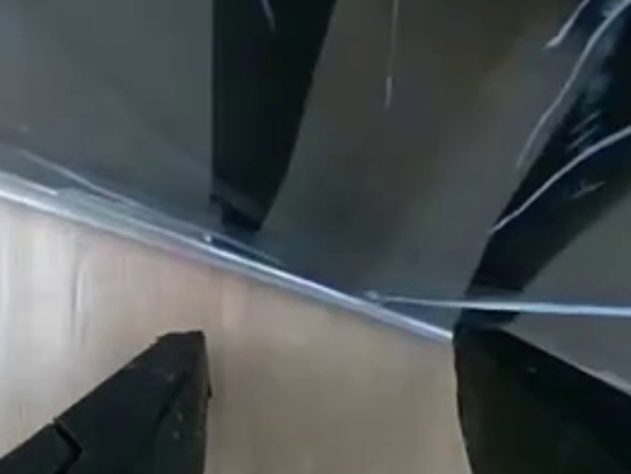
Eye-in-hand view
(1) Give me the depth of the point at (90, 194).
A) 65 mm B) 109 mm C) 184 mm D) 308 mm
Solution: B) 109 mm
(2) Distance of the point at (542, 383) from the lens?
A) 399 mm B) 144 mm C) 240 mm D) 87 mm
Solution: D) 87 mm
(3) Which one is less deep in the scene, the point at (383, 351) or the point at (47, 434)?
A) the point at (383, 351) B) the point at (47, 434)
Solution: B) the point at (47, 434)
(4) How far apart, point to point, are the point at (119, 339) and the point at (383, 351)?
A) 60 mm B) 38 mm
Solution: B) 38 mm
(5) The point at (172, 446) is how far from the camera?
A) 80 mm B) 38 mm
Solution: A) 80 mm
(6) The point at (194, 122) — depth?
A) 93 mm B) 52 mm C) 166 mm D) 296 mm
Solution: A) 93 mm
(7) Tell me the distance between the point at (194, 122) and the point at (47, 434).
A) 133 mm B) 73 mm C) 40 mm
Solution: C) 40 mm
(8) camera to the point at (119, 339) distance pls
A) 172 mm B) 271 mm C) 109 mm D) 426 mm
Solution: C) 109 mm
